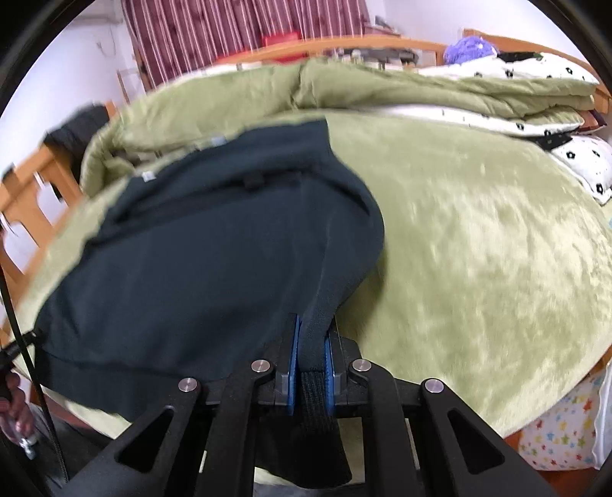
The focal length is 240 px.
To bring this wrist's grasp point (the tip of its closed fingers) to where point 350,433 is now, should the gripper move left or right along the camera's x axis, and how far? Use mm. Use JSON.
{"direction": "right", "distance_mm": 24}

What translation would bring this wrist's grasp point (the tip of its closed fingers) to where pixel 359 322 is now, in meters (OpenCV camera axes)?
(0.035, 0.009, 0.039)

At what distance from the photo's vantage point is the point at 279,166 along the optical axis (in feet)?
1.02

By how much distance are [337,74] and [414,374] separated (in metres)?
0.69

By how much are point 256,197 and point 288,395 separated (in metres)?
0.27

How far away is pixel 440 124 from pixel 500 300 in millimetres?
462

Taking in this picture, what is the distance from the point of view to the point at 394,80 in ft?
1.47

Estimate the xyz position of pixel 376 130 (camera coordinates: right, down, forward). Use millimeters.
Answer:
(130, -259, 409)

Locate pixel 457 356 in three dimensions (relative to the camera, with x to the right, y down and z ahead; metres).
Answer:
(0.104, 0.069, 0.135)

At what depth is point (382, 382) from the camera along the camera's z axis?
0.07 m

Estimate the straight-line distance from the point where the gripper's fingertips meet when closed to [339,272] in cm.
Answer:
4.5

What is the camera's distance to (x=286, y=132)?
43.4cm

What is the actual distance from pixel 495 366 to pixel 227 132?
756 millimetres

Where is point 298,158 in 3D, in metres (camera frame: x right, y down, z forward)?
(-0.018, -0.147, 0.318)

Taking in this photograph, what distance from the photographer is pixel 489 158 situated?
0.30 metres

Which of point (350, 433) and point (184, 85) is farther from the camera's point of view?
point (184, 85)

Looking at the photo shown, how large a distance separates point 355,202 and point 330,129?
0.29 m

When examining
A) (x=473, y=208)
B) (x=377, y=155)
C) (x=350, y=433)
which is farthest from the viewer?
(x=377, y=155)

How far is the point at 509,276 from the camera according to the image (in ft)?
0.53

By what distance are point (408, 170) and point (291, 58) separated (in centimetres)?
110.5

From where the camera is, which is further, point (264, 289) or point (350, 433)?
point (264, 289)

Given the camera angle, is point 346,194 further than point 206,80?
No

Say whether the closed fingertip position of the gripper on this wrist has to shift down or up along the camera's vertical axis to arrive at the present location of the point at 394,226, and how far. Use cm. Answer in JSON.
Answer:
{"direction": "up", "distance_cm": 7.1}

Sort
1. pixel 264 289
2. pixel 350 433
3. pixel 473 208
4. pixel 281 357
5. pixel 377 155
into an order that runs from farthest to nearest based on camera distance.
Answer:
pixel 377 155, pixel 473 208, pixel 264 289, pixel 350 433, pixel 281 357

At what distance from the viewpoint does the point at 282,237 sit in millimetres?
239

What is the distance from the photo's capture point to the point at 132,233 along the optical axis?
31.2 centimetres

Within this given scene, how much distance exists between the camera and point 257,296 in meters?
0.19
